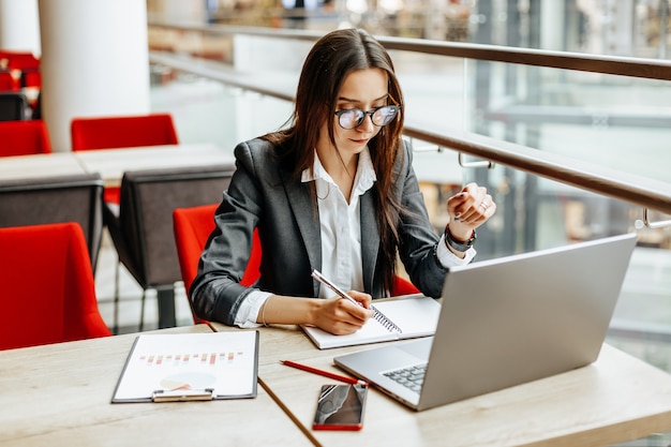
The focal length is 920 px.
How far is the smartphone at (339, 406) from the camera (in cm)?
152.2
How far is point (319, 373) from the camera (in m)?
1.686
